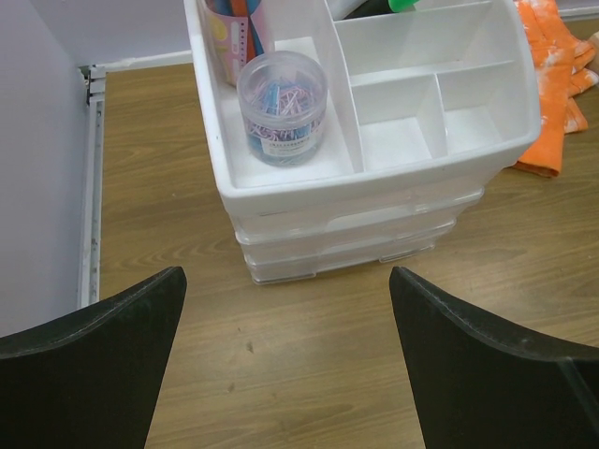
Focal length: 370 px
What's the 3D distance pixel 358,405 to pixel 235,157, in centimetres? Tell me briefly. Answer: The real-world distance between pixel 358,405 and pixel 235,157 is approximately 29.9 cm.
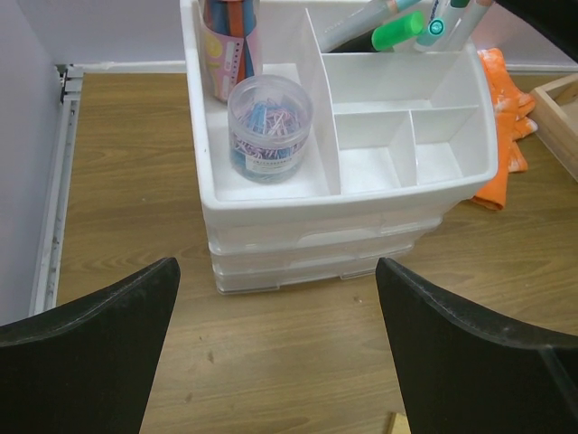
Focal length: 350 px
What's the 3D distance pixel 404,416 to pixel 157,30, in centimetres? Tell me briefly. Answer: The real-world distance between pixel 404,416 and pixel 157,30 is approximately 63.7 cm.
